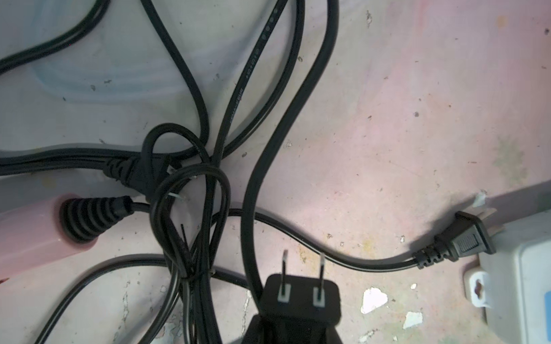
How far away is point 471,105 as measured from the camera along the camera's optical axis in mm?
144

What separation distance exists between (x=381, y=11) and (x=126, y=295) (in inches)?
9.16

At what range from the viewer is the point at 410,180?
148mm

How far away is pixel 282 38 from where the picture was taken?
139 mm

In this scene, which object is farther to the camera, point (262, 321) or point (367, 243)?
point (367, 243)

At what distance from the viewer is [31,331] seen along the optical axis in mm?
152

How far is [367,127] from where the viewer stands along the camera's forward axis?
0.474 ft

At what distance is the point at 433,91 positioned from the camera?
0.14 metres

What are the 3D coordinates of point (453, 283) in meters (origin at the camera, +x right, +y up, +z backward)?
(0.131, -0.077, -0.154)

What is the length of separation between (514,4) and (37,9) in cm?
27.6

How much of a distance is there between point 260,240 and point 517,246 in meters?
0.16

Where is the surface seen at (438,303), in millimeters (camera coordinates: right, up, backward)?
(121, -91, -155)

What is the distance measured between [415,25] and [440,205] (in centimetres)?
10.9

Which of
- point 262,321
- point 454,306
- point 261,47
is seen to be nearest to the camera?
point 262,321

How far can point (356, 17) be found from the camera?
13.9 cm

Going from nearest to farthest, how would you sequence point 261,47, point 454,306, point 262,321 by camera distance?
point 262,321 < point 261,47 < point 454,306

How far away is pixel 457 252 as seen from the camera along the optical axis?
5.48 inches

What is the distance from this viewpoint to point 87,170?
0.472 feet

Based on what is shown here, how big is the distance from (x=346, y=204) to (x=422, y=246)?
0.06m

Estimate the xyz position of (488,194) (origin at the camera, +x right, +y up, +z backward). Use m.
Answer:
(0.148, -0.014, -0.149)

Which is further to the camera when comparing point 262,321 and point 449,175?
point 449,175

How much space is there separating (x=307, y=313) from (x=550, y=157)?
20.2cm

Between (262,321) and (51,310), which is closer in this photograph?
(262,321)
